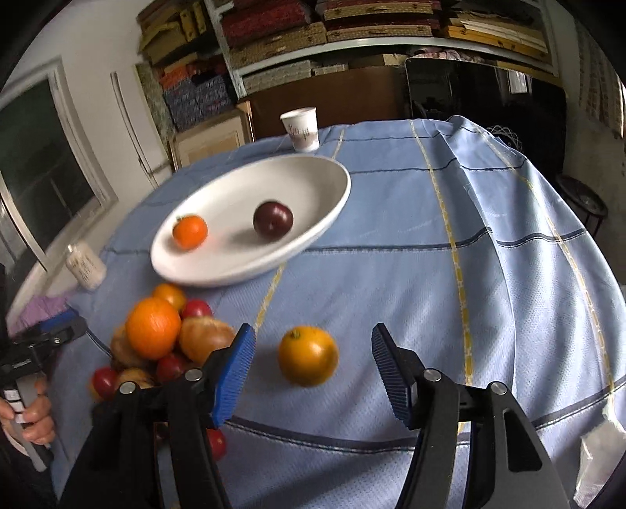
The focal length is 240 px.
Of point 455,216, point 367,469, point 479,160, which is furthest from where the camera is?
point 479,160

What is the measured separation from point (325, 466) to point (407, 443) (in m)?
0.049

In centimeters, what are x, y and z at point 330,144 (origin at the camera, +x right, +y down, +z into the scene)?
(3.1, -25.0, 44.7)

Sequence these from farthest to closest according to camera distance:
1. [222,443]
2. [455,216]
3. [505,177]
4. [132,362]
[505,177] > [455,216] > [132,362] > [222,443]

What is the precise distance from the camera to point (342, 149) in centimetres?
41.7

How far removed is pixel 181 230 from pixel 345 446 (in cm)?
26.9

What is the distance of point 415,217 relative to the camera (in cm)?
23.6

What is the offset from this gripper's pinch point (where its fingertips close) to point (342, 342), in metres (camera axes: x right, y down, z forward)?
(0.018, 0.016, 0.033)

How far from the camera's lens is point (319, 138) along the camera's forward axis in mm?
487

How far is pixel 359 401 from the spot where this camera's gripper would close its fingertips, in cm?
5.3

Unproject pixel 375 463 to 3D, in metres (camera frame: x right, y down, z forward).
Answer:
(0.032, 0.104, 0.094)

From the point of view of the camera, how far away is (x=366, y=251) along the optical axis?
0.719 ft

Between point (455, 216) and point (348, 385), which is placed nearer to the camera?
point (348, 385)

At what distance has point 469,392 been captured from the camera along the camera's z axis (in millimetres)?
66

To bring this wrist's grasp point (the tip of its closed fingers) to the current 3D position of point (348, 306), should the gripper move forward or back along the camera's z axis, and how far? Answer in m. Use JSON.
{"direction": "forward", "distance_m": 0.053}

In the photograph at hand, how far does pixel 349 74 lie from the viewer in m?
0.921

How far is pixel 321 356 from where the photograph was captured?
12.9 cm

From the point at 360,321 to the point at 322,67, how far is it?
1367 mm

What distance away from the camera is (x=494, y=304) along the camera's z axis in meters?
0.132

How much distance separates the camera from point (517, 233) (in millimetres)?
179

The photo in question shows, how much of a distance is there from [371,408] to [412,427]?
0.071 meters

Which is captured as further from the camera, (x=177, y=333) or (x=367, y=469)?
(x=177, y=333)

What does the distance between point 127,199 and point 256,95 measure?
999 mm

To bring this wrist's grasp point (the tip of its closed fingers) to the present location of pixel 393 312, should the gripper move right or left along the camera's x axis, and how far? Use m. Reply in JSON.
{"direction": "right", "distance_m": 0.056}

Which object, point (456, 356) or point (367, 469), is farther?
point (456, 356)

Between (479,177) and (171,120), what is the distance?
1.893m

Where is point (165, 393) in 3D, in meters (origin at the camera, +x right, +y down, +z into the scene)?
(-0.054, 0.046, 0.066)
